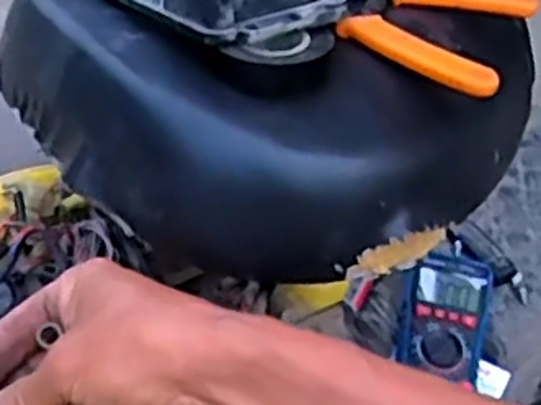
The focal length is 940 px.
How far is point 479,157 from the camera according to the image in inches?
19.92

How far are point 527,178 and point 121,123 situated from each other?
0.598m

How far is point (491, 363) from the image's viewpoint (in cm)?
74.5

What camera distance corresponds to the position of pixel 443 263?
788 mm

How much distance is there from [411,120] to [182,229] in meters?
0.130

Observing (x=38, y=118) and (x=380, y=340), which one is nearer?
(x=38, y=118)

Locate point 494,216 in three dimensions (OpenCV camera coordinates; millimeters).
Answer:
(212, 13, 888)

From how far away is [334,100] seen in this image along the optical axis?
0.462 metres

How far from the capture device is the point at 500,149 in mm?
527

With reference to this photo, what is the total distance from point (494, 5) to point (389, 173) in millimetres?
131

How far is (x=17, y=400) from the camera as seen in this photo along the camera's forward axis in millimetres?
427

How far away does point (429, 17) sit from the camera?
0.514 m

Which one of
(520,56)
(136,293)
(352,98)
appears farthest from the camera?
(520,56)

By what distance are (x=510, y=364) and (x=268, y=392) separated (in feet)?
1.401

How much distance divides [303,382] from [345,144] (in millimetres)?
125

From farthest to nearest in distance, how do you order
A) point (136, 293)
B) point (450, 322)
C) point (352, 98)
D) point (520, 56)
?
point (450, 322), point (520, 56), point (352, 98), point (136, 293)

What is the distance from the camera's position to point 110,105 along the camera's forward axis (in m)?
0.446

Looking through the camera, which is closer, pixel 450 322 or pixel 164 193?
pixel 164 193

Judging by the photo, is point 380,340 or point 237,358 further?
point 380,340

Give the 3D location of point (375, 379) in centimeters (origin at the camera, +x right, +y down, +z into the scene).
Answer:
(4.1, 6.9, 36.8)

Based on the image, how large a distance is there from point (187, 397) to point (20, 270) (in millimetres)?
264

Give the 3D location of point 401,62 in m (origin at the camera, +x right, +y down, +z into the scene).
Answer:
(0.066, -0.071, 0.473)

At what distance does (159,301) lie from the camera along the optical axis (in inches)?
16.21
